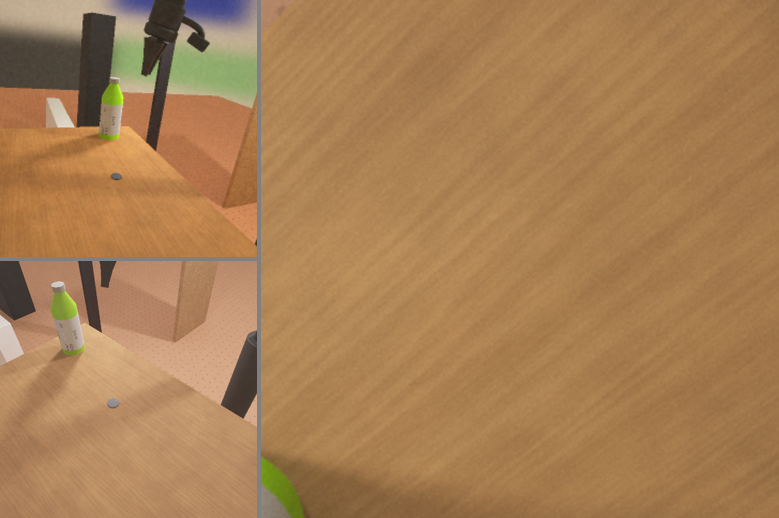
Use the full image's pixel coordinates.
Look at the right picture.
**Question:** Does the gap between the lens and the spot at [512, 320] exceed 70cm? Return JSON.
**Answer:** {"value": false}

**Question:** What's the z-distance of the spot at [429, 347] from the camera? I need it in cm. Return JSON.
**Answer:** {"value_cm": 32.4}

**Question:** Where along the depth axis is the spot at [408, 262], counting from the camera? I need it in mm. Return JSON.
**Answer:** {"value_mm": 312}

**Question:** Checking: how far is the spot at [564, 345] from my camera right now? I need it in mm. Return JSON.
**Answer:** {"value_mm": 326}

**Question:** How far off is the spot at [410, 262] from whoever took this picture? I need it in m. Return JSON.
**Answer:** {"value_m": 0.312}

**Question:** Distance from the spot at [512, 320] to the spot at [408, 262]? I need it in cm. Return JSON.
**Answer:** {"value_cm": 3.9}

